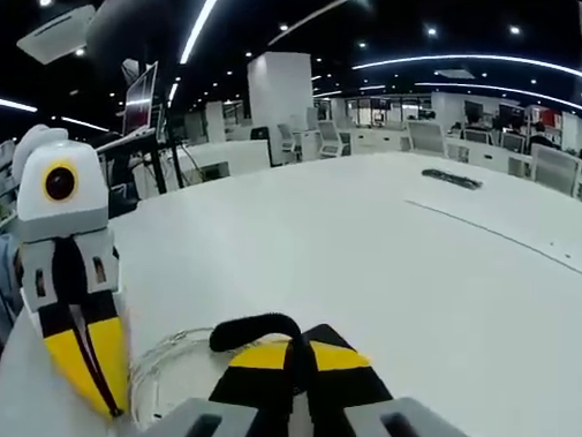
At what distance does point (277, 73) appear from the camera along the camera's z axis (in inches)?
162.06

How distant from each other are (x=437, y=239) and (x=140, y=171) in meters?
1.998

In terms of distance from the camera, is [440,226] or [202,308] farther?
[440,226]

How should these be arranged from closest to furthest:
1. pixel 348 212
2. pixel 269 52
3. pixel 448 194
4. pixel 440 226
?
pixel 440 226 < pixel 348 212 < pixel 448 194 < pixel 269 52

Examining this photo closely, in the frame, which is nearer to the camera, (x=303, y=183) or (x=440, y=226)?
(x=440, y=226)

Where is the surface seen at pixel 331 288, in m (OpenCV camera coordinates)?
(0.030, 0.053, 0.177)

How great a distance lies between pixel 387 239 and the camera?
0.242 m

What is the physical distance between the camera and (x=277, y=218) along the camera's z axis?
0.323 m

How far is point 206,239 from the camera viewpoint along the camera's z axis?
283 mm

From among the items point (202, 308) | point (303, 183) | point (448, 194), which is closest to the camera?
point (202, 308)

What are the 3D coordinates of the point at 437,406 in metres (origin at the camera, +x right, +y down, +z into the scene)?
(0.071, 0.090, 0.075)

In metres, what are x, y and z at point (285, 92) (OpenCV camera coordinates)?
(-0.127, -2.430, 4.259)

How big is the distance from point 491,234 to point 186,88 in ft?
20.367

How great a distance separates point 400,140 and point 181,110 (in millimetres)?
4769

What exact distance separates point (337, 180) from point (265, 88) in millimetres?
4445

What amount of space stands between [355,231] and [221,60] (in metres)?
5.455

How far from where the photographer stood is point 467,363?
92mm

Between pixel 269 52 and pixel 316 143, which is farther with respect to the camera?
pixel 269 52

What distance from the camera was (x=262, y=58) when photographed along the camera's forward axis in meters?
4.025

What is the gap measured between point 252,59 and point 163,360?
5554 millimetres

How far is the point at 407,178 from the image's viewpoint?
19.27 inches

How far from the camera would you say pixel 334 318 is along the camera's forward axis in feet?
0.483

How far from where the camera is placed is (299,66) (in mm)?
4266
